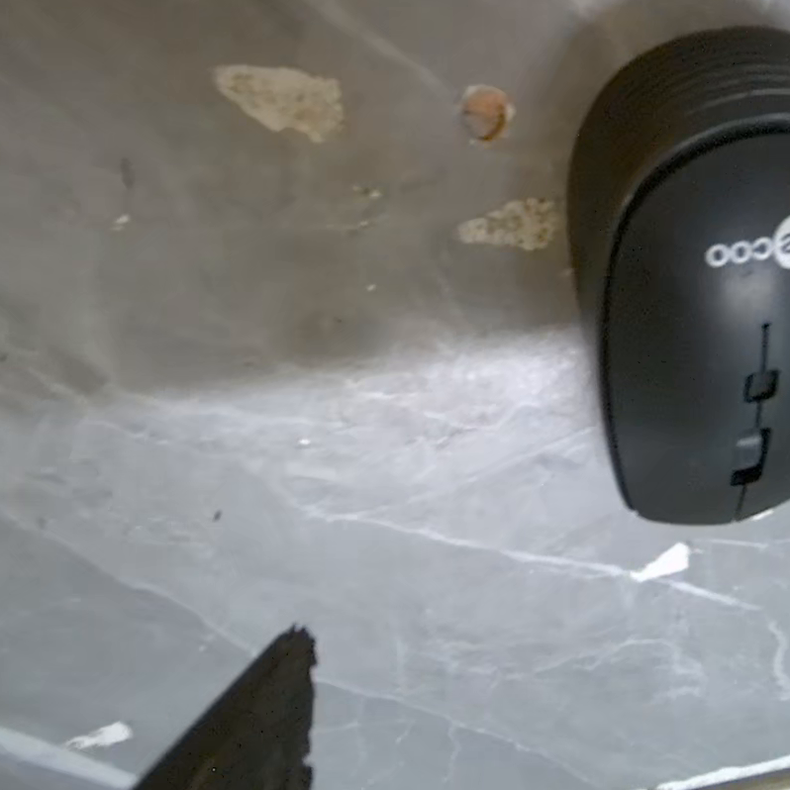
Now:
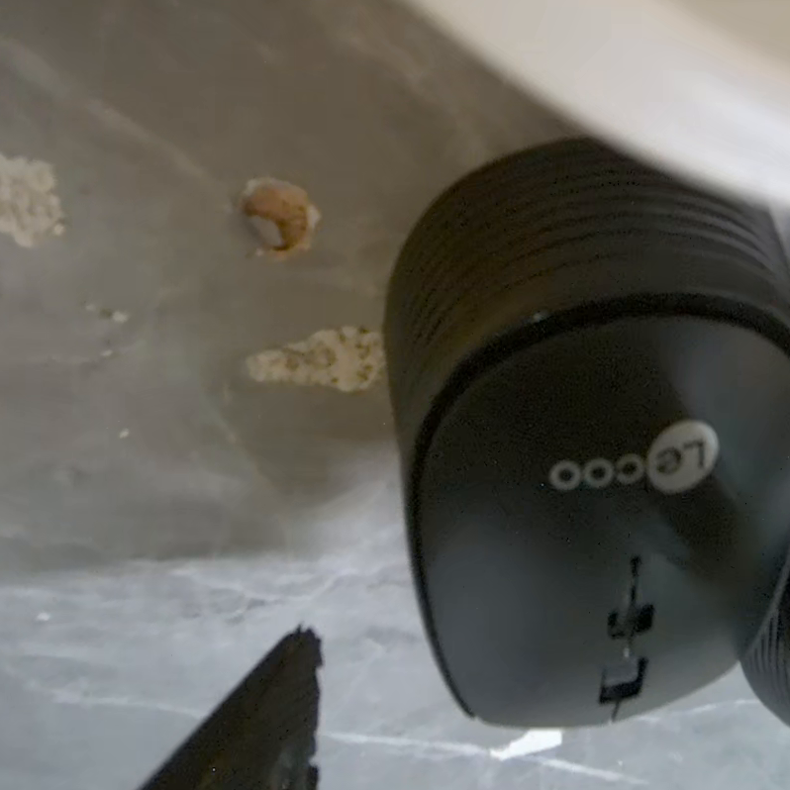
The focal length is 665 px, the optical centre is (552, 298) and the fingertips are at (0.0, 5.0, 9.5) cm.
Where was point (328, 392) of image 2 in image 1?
[515, 251]
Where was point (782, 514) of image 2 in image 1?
out of view
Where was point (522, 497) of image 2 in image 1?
[687, 273]
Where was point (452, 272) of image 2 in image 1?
[622, 130]
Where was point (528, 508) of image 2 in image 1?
[691, 282]
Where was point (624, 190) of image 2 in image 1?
[745, 57]
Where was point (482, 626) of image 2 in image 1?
[646, 404]
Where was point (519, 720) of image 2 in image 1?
[666, 508]
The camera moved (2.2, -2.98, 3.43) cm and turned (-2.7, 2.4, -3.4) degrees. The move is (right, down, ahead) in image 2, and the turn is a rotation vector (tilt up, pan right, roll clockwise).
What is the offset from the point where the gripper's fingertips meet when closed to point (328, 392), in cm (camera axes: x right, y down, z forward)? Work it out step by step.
Match in image 1: (515, 251)
Lens distortion: small
Corrected for the turn = (515, 251) rotated by (2.7, -2.4, 3.4) degrees = (491, 216)
Disparity in y = 216 − 392 = -176 px
Pixels from centre = 216 − 298 = -82 px
Depth = (focal length × move down − pixels from centre × move ahead) / disparity = (665 × (-2.98) − (-82) × 3.43) / (-176) = (-1981.7 − (-281.26)) / (-176) = -1700.44 / (-176) = 9.7 cm
Right of the camera = (x − centre x) × depth / focal length = (328 − 552) × 9.7 / 665 = -3.3 cm
Down from the camera = (y − centre y) × depth / focal length = (392 − 298) × 9.7 / 665 = 1.4 cm
From the fingertips = (right, down, depth) − fingertips = (-3.3, 1.4, 9.7) − (0.0, 5.0, 9.5) = (-3.3, -3.6, 0.2) cm
Is that point where the fingertips would close? no
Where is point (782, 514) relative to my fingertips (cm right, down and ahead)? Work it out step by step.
Match in image 1: out of view, so can't triangulate
Depth ≈ 9.3 cm
Right of the camera ≈ 3.2 cm
Down from the camera ≈ 2.8 cm
From the fingertips = (right, down, depth) − fingertips = (3.2, 2.8, 9.3) − (0.0, 5.0, 9.5) = (3.2, -2.2, -0.2) cm
Is that point where the fingertips would close? no
